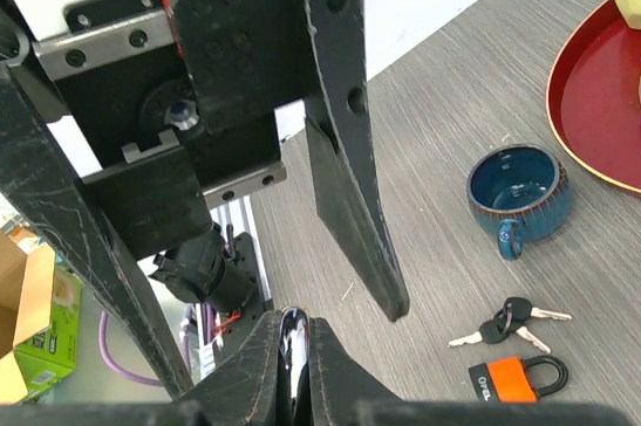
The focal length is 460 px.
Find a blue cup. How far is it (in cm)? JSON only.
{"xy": [518, 185], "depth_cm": 44.5}
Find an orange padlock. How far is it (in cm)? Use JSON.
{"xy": [500, 382], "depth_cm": 37.3}
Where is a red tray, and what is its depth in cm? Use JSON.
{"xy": [601, 126], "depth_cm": 43.8}
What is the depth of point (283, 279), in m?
0.60
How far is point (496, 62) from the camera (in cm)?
55.5
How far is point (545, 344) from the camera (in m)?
0.39
